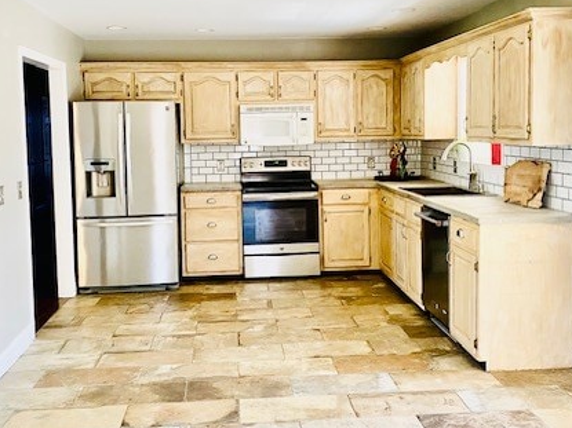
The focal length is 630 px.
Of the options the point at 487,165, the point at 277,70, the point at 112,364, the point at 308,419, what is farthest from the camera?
the point at 277,70

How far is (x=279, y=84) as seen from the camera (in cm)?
609

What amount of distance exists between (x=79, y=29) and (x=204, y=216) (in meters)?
2.04

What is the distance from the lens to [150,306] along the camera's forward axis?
5272 millimetres

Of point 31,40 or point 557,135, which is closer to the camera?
point 557,135

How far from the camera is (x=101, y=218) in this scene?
559 centimetres

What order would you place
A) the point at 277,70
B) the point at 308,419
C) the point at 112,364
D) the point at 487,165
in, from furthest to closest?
the point at 277,70, the point at 487,165, the point at 112,364, the point at 308,419

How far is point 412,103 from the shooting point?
5814mm

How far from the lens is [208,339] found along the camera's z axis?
14.5ft

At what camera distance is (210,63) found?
595 cm

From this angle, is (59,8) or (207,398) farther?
(59,8)

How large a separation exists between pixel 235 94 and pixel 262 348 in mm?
2775

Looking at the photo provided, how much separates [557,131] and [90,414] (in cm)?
301

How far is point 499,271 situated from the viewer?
12.1 feet

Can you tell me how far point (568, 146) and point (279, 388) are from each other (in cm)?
223

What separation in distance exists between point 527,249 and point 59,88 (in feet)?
12.9

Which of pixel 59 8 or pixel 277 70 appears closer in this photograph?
pixel 59 8

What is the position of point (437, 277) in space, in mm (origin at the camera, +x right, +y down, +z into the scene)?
(1058, 439, 4417)

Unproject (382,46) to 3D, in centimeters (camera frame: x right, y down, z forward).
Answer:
(101, -177, 649)

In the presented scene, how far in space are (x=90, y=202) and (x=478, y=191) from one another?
11.0ft

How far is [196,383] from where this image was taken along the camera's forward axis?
144 inches

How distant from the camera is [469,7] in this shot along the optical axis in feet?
16.0

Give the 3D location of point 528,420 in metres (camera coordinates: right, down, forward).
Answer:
(1.19, 1.01, 3.14)
